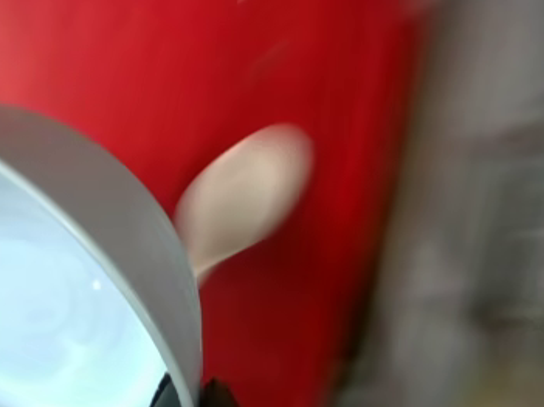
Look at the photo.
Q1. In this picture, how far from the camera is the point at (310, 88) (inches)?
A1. approx. 8.4in

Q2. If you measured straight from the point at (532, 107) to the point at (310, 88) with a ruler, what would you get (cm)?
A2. approx. 9.1cm

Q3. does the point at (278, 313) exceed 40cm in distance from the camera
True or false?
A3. false

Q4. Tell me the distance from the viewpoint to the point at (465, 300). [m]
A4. approx. 0.230m

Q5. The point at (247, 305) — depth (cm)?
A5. approx. 21.6cm

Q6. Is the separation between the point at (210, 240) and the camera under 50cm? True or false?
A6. true

